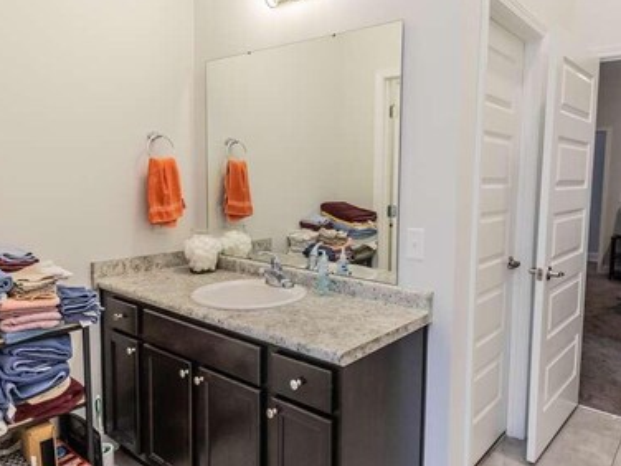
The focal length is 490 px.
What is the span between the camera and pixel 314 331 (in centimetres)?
166

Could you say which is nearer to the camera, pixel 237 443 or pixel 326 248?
pixel 237 443

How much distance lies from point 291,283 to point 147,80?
1.30m

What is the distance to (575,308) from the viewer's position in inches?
107

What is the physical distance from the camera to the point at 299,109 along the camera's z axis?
7.68 feet

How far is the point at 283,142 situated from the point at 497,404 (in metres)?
1.78

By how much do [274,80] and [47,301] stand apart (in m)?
1.40

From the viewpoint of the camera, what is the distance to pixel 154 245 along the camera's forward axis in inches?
104

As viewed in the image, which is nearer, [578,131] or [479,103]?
[479,103]

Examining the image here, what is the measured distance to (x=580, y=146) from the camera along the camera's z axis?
98.7 inches

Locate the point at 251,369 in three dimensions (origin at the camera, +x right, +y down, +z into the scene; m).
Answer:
(-0.20, 0.47, 1.74)

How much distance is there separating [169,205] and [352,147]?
3.47 ft

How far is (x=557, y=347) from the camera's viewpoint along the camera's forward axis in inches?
98.2

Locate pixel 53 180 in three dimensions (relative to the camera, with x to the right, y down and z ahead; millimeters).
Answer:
(-1152, -240, 2240)

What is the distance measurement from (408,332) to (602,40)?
222 centimetres

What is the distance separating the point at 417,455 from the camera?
1.90 meters

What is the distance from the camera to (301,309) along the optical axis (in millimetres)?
1902

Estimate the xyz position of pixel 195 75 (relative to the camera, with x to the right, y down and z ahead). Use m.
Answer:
(-0.64, -0.89, 2.73)

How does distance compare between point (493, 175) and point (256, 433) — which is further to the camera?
point (493, 175)

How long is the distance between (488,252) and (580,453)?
1221 millimetres

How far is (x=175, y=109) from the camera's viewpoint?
2.65 m
